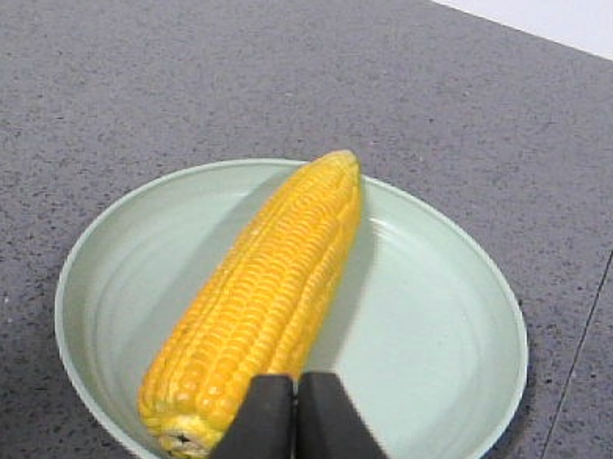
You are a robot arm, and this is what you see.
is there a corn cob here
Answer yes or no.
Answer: yes
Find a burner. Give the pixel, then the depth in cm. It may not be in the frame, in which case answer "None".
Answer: None
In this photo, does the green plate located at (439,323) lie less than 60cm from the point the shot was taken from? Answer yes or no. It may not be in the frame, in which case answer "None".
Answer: yes
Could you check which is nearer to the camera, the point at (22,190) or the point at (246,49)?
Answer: the point at (22,190)
